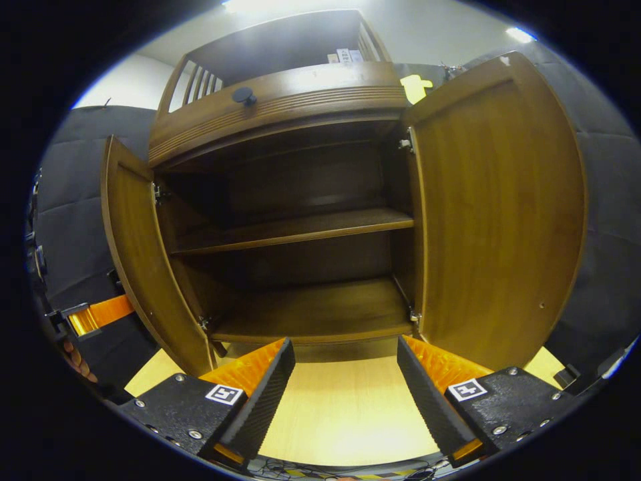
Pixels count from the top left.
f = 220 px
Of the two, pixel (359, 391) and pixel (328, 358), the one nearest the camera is pixel (359, 391).
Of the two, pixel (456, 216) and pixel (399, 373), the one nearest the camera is pixel (456, 216).
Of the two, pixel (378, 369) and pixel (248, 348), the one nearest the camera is pixel (378, 369).
